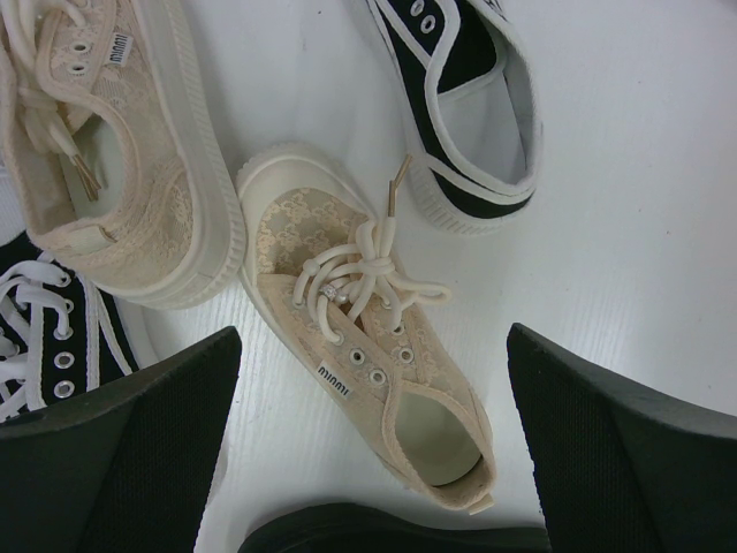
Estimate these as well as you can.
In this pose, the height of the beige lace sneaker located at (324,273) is 0.079m.
